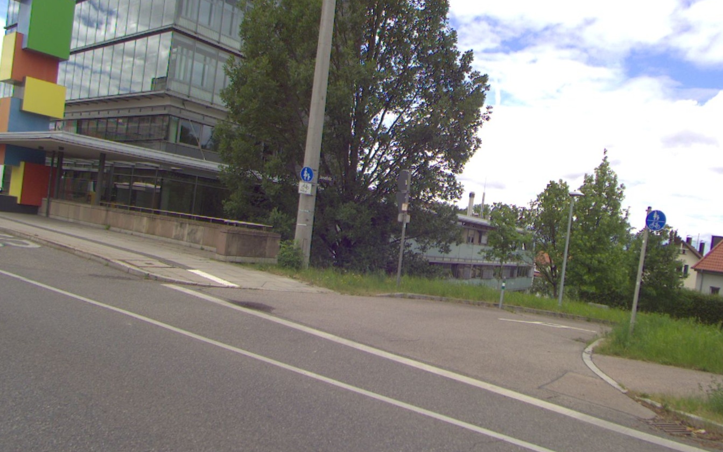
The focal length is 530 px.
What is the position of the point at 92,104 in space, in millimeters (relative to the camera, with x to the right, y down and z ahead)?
(-16743, -7268, 35500)

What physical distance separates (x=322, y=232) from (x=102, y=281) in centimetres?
972

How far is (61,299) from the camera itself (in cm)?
847

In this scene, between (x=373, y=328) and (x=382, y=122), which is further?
(x=382, y=122)

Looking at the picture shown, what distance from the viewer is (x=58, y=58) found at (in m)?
28.6

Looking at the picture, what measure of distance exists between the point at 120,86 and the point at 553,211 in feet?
86.1

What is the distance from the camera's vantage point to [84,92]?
1444 inches

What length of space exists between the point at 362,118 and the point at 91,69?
24822mm

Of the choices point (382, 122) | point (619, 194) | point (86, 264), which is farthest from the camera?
point (619, 194)

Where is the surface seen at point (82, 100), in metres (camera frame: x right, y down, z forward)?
(-16.89, -7.34, 34.69)

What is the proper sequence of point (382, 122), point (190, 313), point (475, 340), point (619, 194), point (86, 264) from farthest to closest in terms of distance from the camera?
point (619, 194), point (382, 122), point (86, 264), point (475, 340), point (190, 313)

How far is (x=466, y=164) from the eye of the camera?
69.8 ft

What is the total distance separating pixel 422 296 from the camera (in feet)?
46.3

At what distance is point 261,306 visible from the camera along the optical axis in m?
9.89

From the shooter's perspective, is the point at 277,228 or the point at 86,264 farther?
the point at 277,228

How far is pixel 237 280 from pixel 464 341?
236 inches

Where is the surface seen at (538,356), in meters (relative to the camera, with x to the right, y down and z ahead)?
(2.93, 2.07, 8.48)

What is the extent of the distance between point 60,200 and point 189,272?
18467mm

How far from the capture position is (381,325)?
9414mm

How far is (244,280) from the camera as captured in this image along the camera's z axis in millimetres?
12663

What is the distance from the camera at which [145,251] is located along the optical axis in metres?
15.8

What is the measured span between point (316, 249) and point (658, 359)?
1178 centimetres

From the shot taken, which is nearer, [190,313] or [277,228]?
[190,313]
